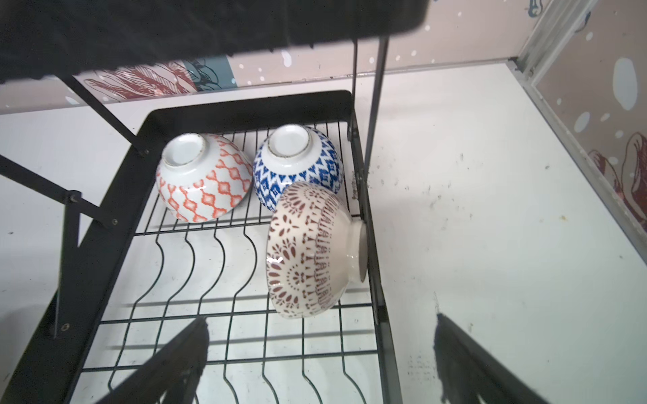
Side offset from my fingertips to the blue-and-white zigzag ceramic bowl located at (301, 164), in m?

0.023 to the left

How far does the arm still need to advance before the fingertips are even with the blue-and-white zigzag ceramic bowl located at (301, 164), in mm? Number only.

168

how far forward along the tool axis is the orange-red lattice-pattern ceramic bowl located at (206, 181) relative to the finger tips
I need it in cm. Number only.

16.8

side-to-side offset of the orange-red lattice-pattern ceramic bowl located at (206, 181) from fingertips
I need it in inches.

5.1 to the left

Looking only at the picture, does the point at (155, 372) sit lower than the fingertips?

yes

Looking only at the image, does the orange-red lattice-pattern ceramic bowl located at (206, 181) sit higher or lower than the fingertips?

higher

